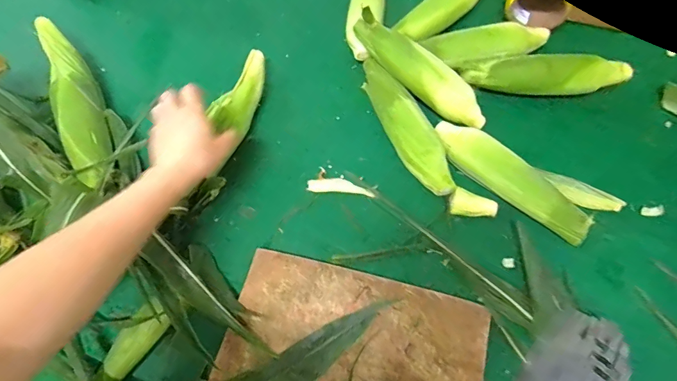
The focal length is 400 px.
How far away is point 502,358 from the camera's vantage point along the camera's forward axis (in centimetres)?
46.6

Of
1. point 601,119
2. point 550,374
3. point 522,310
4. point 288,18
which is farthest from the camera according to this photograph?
point 288,18

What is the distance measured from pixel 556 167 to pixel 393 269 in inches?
11.89

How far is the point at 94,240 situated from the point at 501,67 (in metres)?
0.551

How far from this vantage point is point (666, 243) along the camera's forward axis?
1.696 feet

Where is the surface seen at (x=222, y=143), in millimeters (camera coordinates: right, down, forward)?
(-133, -54, 462)

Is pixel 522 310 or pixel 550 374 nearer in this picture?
pixel 550 374

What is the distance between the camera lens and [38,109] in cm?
61.8

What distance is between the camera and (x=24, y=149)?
479 millimetres

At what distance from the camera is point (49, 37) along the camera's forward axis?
60.7cm

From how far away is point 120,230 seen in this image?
0.357 metres

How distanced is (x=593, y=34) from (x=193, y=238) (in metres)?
0.685

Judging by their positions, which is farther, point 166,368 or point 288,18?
point 288,18

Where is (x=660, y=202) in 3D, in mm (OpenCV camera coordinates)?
(427, 16, 536)

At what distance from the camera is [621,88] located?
611 mm

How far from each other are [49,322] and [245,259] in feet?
0.791

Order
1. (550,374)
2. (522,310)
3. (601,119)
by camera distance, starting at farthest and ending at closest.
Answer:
(601,119) > (522,310) > (550,374)

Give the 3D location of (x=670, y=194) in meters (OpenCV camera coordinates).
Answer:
(0.445, 0.005, 0.542)

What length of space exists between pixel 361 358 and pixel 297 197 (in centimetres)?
22.2

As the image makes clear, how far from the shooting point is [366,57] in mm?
618

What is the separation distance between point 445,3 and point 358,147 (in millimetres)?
272

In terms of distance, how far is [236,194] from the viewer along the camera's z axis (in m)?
0.554
